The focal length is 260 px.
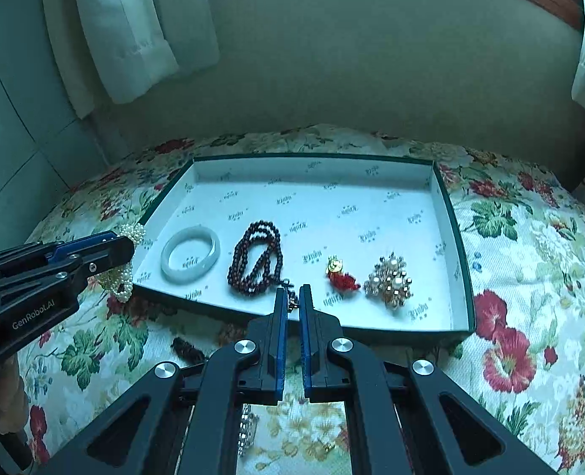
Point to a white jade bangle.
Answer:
[190,253]

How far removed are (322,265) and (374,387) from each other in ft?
0.584

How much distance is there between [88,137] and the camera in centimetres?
57.0

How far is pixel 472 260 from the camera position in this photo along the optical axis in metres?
0.211

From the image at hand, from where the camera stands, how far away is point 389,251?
23.3cm

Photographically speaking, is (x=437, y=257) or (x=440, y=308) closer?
(x=440, y=308)

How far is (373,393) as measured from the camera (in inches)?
2.14

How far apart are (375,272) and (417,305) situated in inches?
1.88

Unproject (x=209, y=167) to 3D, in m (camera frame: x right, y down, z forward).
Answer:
(-0.119, -0.100, 0.350)

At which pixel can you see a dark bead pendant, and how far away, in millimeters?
(186, 350), 185 millimeters

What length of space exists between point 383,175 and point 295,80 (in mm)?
294

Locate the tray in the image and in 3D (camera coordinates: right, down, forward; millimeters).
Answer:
(461, 270), at (137, 28, 177)

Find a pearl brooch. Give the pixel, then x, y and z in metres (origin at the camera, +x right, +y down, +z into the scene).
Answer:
[390, 279], at (0.079, 0.034, 0.196)

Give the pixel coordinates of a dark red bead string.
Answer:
(254, 259)

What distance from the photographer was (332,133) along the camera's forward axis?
41.4 centimetres

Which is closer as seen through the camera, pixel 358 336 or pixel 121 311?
pixel 358 336

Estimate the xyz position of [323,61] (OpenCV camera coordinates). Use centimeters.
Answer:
(5.9, -33.2, 40.3)

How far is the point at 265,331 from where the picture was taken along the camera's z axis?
0.088 m

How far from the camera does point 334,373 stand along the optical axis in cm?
6.8

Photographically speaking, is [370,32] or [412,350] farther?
[370,32]

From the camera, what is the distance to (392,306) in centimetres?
19.6

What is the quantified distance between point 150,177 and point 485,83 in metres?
0.686

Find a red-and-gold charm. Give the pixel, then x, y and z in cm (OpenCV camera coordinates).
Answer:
(341,275), at (4.0, 3.1, 20.7)
